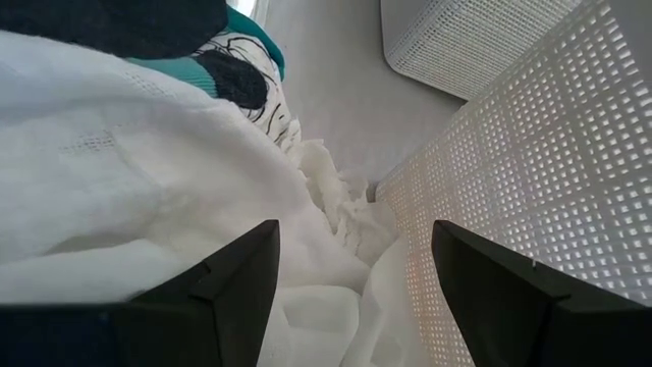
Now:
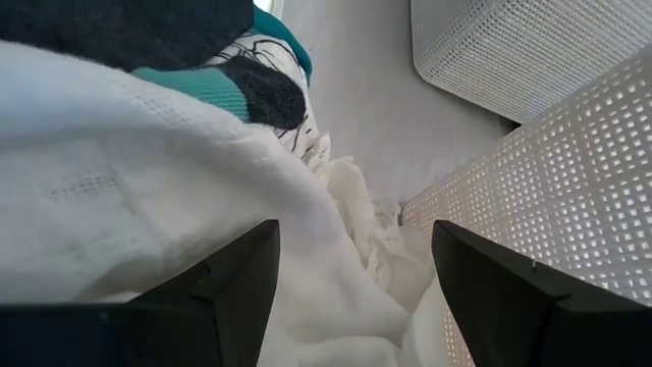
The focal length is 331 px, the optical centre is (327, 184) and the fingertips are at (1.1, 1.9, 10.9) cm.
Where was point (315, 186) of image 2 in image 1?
[276, 154]
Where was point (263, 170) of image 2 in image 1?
[231, 135]
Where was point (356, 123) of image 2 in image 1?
[328, 111]
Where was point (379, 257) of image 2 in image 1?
[348, 225]
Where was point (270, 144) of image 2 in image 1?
[233, 113]
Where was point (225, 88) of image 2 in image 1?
[197, 72]
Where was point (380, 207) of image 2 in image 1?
[352, 185]
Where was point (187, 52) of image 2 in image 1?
[169, 49]
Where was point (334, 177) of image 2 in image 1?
[305, 157]
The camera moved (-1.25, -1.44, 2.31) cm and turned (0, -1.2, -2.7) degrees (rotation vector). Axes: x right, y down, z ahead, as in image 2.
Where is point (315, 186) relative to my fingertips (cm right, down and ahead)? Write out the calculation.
Same point in image 1: (276, 154)
Lens distortion: small
With the camera's turn undone = (276, 154) rotated by (0, 1.2, 2.7) degrees = (285, 152)
Disparity in y = 152 - 186 = -34 px
Pixels from centre = 152 - 184 = -32 px
Depth = (focal length * move down - pixels from centre * move ahead) / disparity = (331 * (-1.44) - (-32) * 2.31) / (-34) = (-476.64 - (-73.92)) / (-34) = -402.72 / (-34) = 11.8 cm
Right of the camera = (x - centre x) * depth / focal length = (315 - 327) * 11.8 / 331 = -0.4 cm
Down from the camera = (y - centre y) * depth / focal length = (186 - 184) * 11.8 / 331 = 0.1 cm
Offset = (right, down, depth) - fingertips = (-0.4, 0.1, 11.8) - (1.1, 1.9, 10.9) = (-1.5, -1.8, 0.9) cm
Is that point where the fingertips would close? no
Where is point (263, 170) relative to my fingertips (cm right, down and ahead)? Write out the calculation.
Same point in image 1: (231, 135)
Lens distortion: small
With the camera's turn undone = (231, 135) rotated by (0, 1.2, 2.7) degrees = (241, 131)
Disparity in y = 131 - 170 = -39 px
Pixels from centre = 131 - 184 = -53 px
Depth = (focal length * move down - pixels from centre * move ahead) / disparity = (331 * (-1.44) - (-53) * 2.31) / (-39) = (-476.64 - (-122.43)) / (-39) = -354.21 / (-39) = 9.1 cm
Right of the camera = (x - centre x) * depth / focal length = (263 - 327) * 9.1 / 331 = -1.8 cm
Down from the camera = (y - centre y) * depth / focal length = (170 - 184) * 9.1 / 331 = -0.4 cm
Offset = (right, down, depth) - fingertips = (-1.8, -0.4, 9.1) - (1.1, 1.9, 10.9) = (-2.9, -2.3, -1.8) cm
Is that point where the fingertips would close? no
